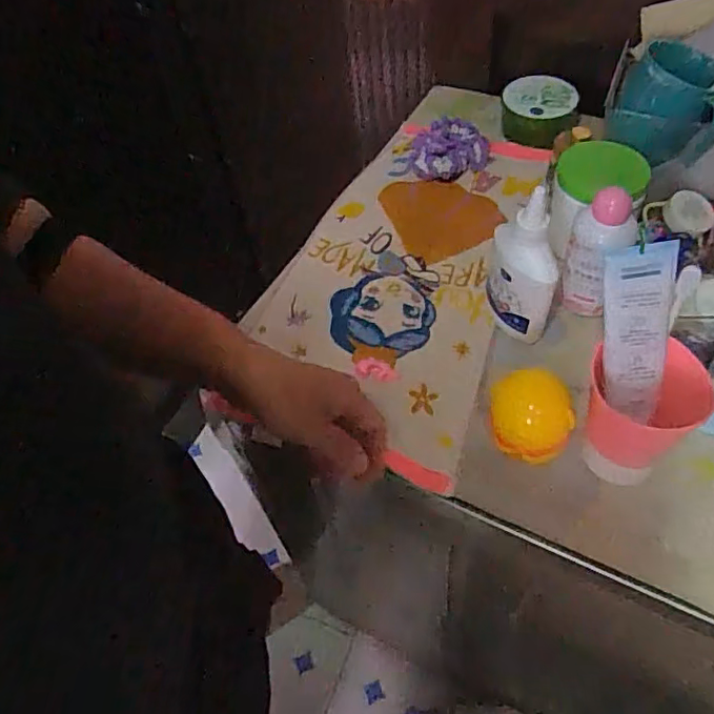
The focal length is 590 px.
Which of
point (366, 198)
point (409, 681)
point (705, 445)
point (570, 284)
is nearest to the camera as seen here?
point (705, 445)

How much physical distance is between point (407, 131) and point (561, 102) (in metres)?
0.213

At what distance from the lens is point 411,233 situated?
706 millimetres

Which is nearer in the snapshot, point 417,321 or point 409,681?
point 417,321

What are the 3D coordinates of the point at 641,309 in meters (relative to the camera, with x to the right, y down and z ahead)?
(0.207, -0.034, 0.414)

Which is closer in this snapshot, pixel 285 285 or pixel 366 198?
pixel 285 285

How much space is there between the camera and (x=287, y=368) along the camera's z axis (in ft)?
1.440

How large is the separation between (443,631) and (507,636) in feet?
0.392

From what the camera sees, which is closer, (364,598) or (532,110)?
(532,110)

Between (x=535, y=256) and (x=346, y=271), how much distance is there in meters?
0.223

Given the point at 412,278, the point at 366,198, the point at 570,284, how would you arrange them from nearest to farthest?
the point at 570,284 → the point at 412,278 → the point at 366,198

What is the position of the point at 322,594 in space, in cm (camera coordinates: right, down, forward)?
(-6.3, 45.6, 123.8)

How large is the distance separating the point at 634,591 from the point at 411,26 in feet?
2.620

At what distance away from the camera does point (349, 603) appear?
1.235 m

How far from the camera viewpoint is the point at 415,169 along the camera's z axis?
727mm

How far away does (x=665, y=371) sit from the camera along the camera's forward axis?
17.81 inches

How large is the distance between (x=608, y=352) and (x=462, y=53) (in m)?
0.662

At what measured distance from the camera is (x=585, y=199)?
579 mm

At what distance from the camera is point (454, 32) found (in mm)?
863

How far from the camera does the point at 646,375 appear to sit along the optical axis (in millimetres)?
440

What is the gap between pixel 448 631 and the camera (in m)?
1.182

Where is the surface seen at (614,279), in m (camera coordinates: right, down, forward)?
(0.182, -0.055, 0.403)

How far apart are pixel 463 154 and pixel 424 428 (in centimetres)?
38.9
